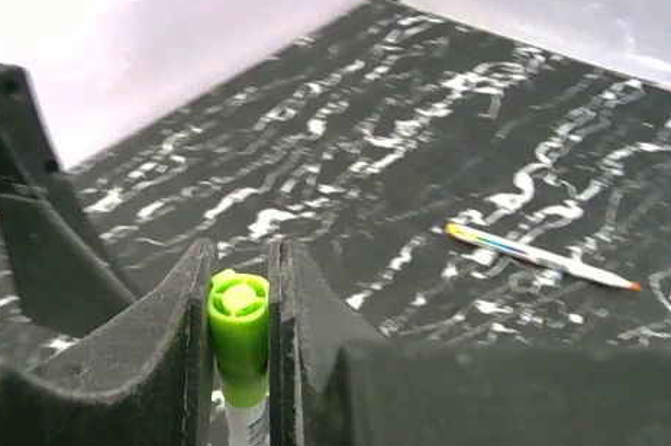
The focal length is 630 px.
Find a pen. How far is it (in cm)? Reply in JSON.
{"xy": [478, 239], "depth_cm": 47.1}
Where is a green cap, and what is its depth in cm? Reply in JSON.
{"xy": [241, 290], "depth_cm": 11.9}
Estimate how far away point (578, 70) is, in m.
0.611
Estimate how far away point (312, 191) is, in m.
0.573
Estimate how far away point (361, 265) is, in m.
0.491
